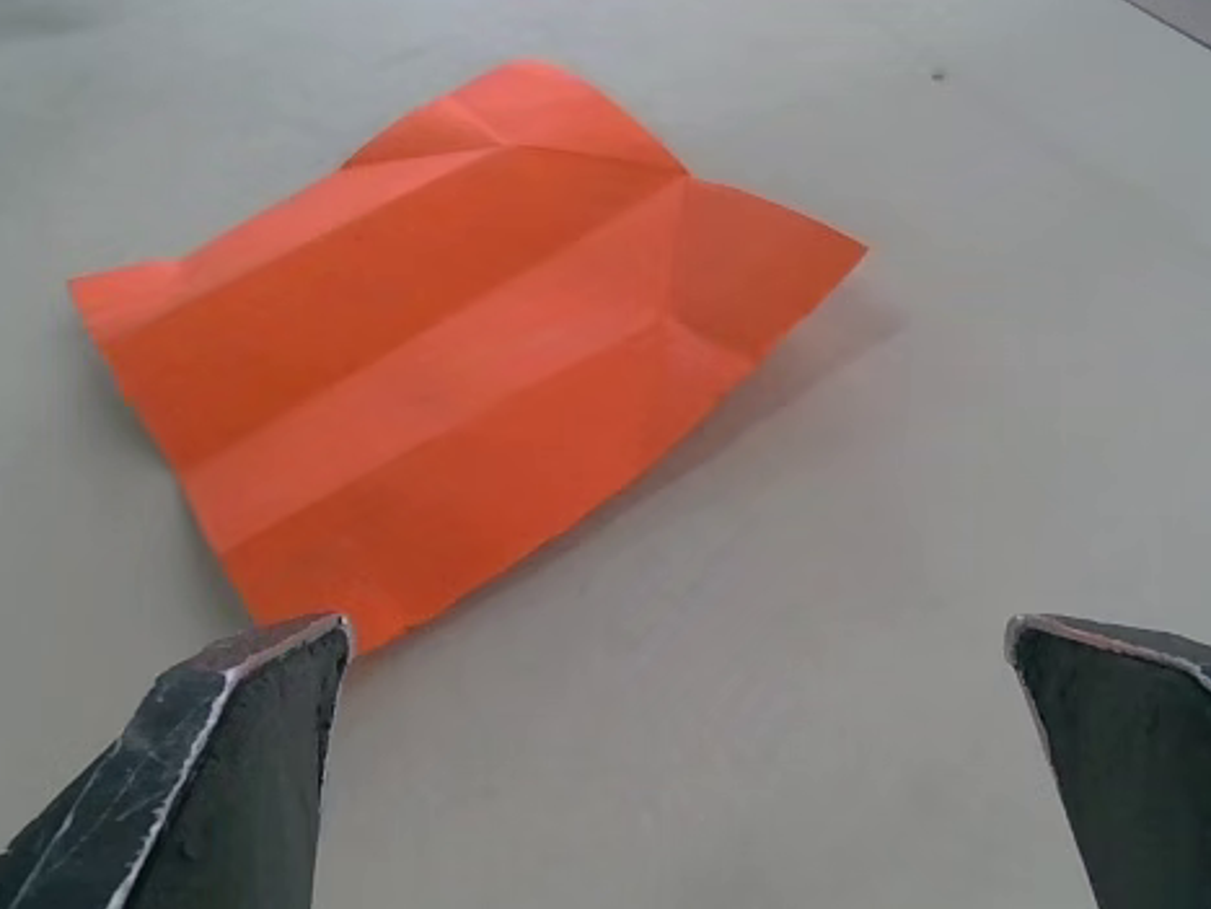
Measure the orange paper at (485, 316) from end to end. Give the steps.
True span ≈ 13.5 cm
Endpoints: (185, 488), (715, 185)
Apparent span = √((715 - 185)² + (488 - 185)²) = 610 px
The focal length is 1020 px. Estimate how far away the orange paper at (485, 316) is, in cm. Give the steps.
Distance = focal length × true span / apparent span = 1020 × 13.5 / 610 = 22.6 cm
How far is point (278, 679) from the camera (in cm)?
8.1
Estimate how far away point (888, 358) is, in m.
0.207
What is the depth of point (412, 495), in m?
0.198
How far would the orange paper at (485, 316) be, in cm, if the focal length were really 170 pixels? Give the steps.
Distance = focal length × true span / apparent span = 170 × 13.5 / 610 = 3.8 cm
